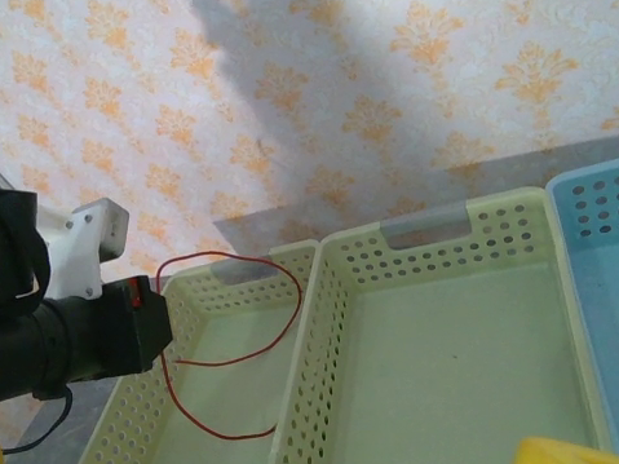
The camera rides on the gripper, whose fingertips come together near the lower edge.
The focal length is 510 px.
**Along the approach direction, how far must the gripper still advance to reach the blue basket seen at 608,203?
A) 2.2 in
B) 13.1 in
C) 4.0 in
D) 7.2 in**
B) 13.1 in

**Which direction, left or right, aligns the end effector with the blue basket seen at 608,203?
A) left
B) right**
B) right

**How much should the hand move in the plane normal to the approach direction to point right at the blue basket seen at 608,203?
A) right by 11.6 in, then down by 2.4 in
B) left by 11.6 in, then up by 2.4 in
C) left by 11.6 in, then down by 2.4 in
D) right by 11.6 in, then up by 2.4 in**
A) right by 11.6 in, then down by 2.4 in

